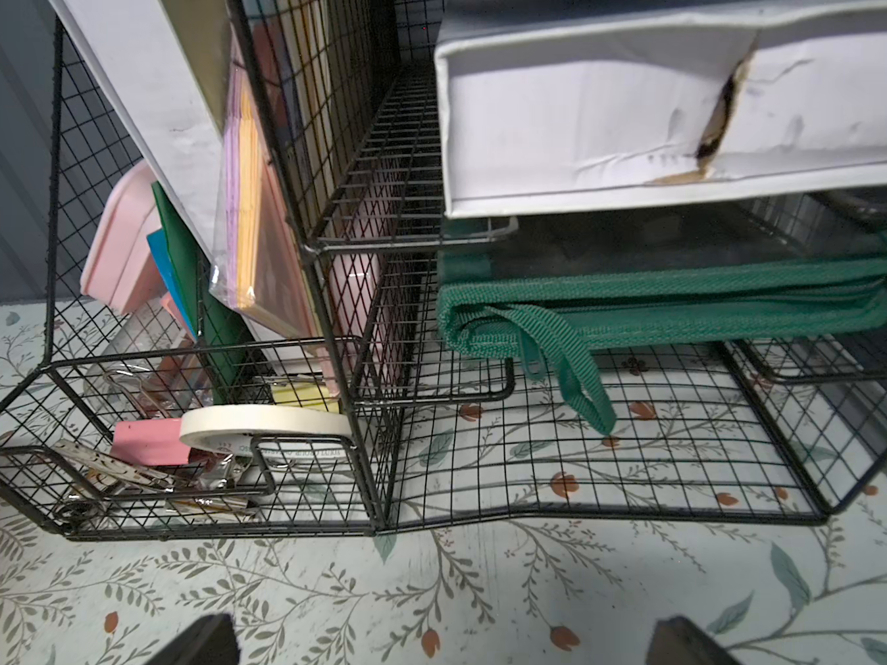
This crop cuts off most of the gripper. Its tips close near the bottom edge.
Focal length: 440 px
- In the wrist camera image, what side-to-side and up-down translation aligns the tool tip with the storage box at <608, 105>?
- 4 cm right, 10 cm up
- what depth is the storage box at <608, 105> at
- 12 cm
